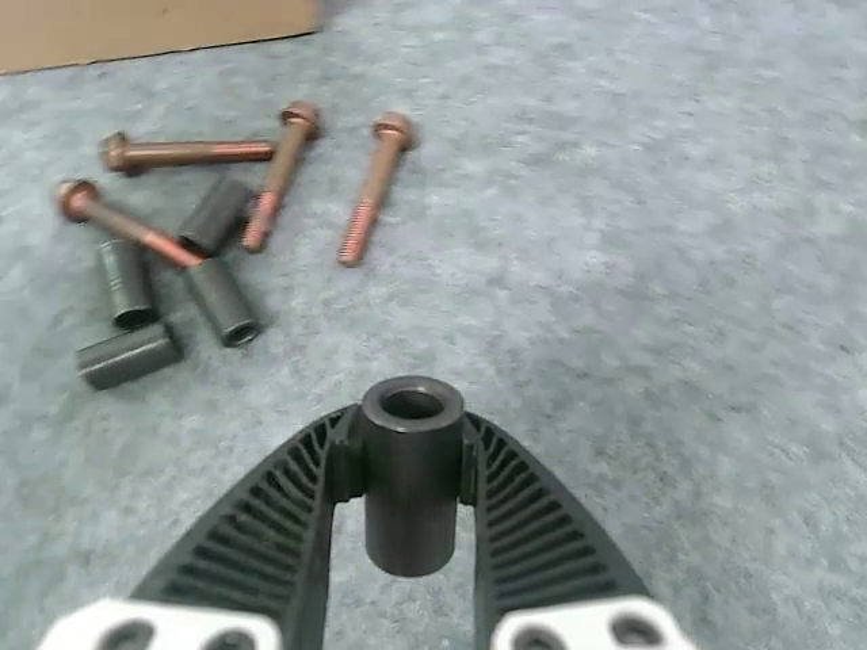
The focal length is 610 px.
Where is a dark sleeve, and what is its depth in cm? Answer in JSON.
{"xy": [409, 474], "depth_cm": 12.0}
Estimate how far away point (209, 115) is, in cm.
29.9
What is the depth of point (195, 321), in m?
0.257
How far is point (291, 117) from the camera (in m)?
0.282
